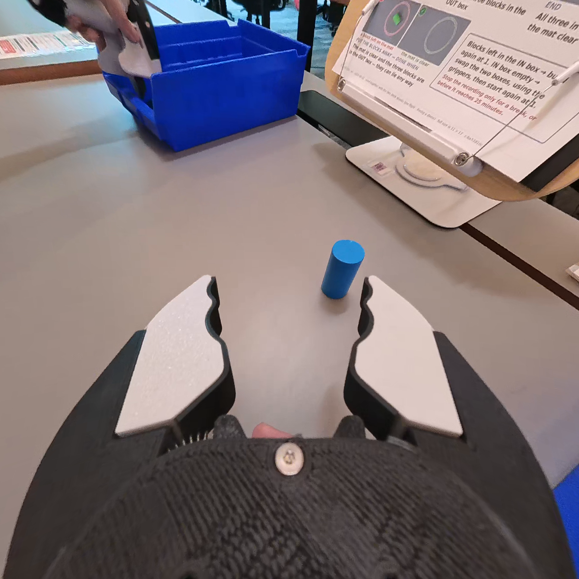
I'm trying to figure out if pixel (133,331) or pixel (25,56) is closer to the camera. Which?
pixel (133,331)
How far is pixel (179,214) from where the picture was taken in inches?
12.5 in
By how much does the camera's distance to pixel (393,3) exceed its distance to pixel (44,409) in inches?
3.5 in
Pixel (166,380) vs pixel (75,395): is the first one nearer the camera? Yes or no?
yes
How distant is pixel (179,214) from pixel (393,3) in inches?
13.8 in
